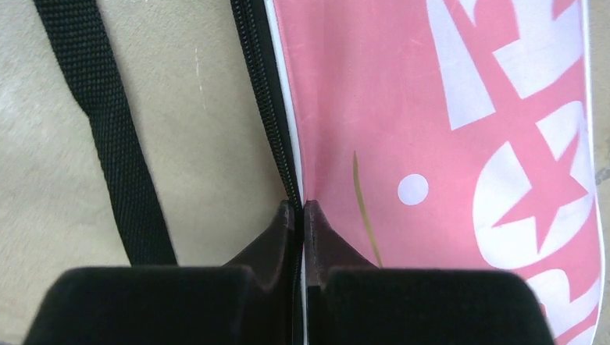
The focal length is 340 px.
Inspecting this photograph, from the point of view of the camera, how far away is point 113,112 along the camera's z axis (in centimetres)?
12.9

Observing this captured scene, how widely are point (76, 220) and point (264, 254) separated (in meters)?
0.097

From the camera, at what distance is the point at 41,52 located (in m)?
0.116

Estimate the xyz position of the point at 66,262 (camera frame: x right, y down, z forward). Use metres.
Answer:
(-0.100, 0.038, 0.140)

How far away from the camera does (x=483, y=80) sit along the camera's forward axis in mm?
169

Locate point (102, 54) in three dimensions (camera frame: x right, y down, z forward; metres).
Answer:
(-0.074, -0.043, 0.122)

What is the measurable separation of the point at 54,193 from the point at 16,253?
2.9 centimetres

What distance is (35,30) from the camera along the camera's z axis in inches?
4.48

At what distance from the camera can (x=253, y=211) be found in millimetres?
162

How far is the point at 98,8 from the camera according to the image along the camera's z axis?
0.385 feet

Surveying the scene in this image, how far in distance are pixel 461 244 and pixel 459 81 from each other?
9.2cm

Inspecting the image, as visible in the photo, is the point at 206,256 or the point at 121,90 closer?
the point at 121,90

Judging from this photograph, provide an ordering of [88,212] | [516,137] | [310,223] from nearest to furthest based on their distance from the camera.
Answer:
[310,223] → [88,212] → [516,137]

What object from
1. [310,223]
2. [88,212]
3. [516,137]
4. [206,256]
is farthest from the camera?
[516,137]

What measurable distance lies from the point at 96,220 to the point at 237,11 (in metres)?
0.102

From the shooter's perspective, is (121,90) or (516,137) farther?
(516,137)

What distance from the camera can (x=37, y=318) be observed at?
3.1 centimetres

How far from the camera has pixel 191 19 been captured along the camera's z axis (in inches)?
5.07

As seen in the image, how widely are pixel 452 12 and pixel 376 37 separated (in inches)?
1.60

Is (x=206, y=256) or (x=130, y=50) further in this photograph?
(x=206, y=256)

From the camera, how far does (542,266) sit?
0.701ft

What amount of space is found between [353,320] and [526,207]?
20.7cm

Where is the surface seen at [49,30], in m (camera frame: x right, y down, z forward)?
(-0.088, -0.049, 0.115)
